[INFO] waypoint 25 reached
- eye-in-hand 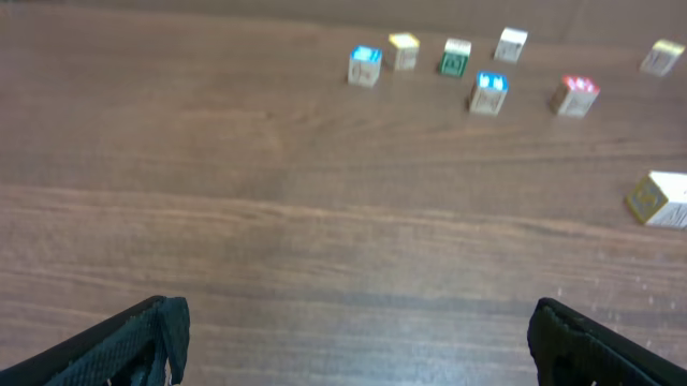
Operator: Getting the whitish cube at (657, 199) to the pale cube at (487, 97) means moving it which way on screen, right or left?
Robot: left
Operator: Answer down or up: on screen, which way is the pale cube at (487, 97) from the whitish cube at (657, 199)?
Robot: up
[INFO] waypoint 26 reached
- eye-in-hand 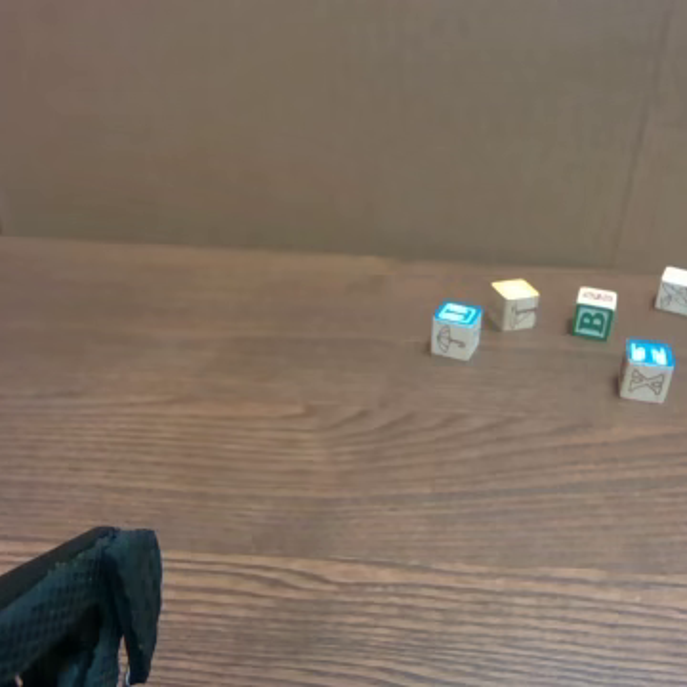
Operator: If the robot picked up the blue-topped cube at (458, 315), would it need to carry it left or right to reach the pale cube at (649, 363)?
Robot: right
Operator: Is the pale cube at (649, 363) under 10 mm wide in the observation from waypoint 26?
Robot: nope
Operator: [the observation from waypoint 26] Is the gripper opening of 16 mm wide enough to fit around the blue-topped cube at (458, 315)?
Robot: nope
